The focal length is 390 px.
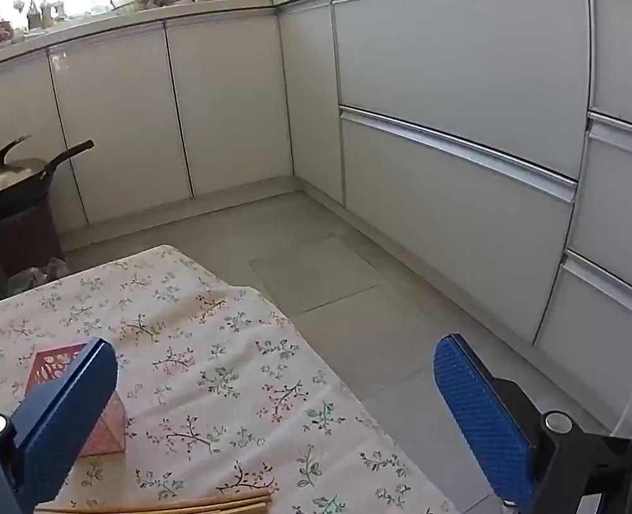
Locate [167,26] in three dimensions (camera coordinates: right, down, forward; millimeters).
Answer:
(-476, -756, 1059)

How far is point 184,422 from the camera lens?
0.379m

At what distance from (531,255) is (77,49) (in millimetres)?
1360

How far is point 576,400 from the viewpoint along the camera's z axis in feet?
2.003

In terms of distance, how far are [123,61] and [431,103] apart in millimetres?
970

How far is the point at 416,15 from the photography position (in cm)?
66.5

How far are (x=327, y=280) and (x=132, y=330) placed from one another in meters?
0.636

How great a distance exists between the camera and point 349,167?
3.715 feet

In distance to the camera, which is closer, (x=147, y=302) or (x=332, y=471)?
(x=332, y=471)

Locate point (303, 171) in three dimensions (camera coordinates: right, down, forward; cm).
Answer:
(-4.6, -32.2, 145.0)

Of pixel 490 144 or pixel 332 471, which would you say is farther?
pixel 490 144

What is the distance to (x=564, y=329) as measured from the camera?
0.587 metres

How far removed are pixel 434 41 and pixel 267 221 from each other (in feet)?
2.905

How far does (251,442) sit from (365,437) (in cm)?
11.3

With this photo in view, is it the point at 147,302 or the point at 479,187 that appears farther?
the point at 479,187

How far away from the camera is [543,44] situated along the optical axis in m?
0.454

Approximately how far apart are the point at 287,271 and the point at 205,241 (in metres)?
0.348

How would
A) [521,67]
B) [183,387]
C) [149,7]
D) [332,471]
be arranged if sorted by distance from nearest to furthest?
[332,471] → [183,387] → [521,67] → [149,7]

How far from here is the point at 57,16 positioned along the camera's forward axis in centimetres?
126.0

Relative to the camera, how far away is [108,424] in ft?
1.044

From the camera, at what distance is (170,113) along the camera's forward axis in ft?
3.959

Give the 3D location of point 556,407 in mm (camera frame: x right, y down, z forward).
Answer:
(480, 300, 628)

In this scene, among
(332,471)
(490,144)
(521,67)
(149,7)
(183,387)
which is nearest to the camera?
(332,471)
